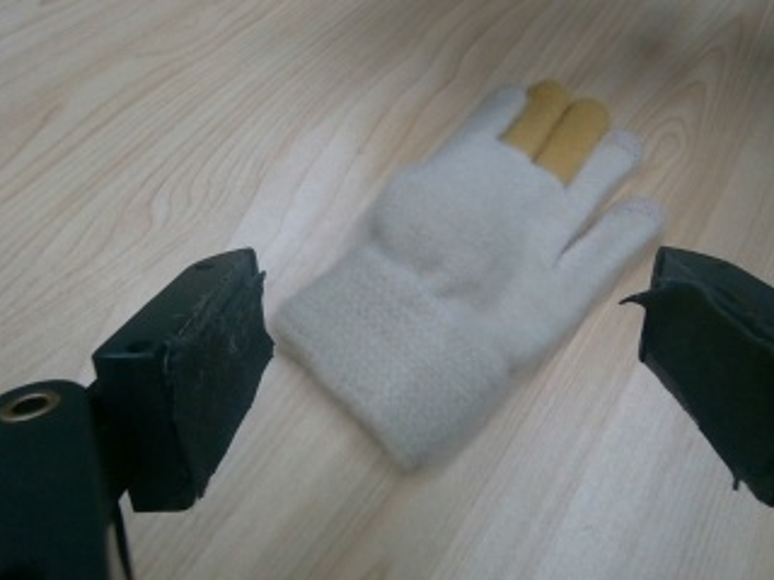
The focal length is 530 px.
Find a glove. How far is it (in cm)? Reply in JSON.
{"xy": [477, 271], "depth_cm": 20.0}
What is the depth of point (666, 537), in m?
0.182
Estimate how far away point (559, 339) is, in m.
0.210
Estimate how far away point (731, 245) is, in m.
0.246
